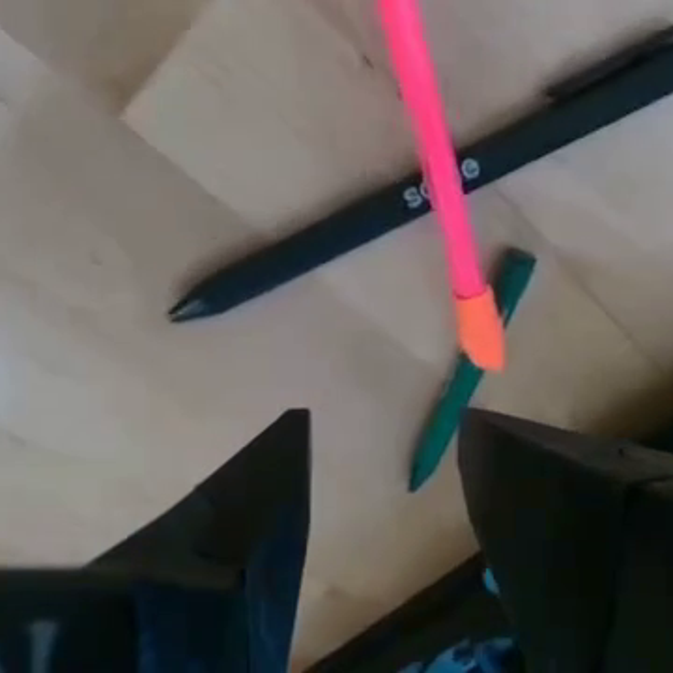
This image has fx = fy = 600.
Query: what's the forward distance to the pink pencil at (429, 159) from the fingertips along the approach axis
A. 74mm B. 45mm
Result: B
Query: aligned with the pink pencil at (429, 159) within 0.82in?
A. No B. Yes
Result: A
